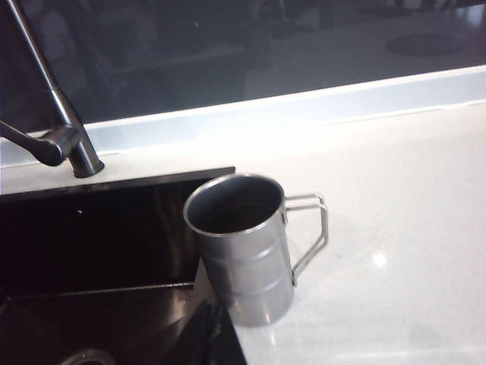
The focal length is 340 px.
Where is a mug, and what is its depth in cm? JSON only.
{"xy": [243, 247], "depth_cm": 23.1}
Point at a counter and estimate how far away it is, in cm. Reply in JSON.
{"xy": [396, 228], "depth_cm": 34.9}
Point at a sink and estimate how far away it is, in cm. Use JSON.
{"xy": [91, 228], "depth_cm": 53.1}
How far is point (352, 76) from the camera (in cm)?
54.8
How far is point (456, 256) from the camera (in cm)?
30.8
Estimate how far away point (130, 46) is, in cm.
53.4
